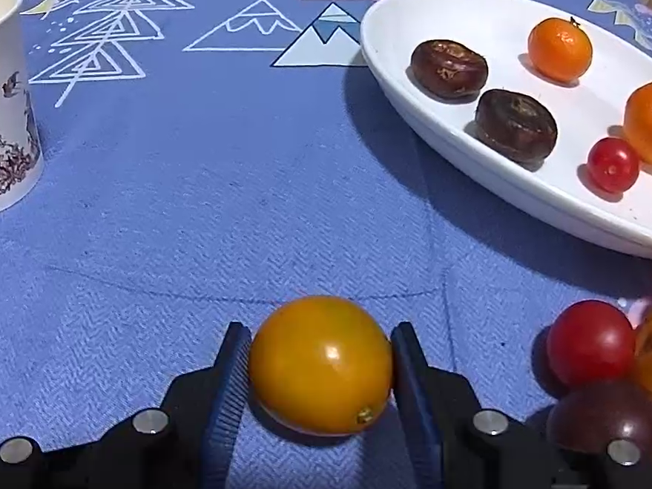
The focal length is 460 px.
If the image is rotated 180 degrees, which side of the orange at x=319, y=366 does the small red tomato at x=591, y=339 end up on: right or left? left
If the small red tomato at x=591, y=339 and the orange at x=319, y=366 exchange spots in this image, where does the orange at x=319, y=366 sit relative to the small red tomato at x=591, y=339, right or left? right
